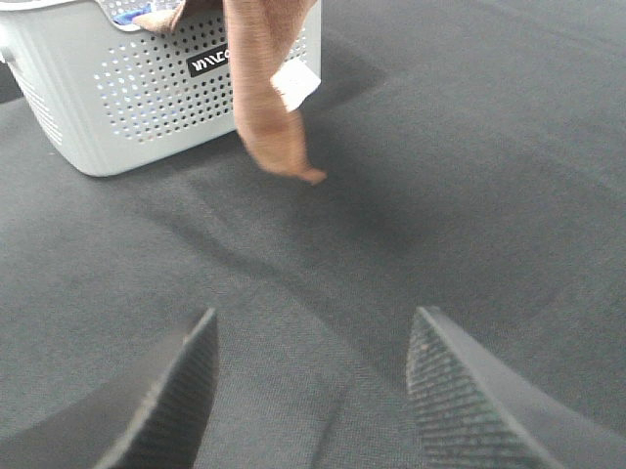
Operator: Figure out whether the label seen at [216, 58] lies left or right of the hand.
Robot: left
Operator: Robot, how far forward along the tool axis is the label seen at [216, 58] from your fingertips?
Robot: around 36.2 cm
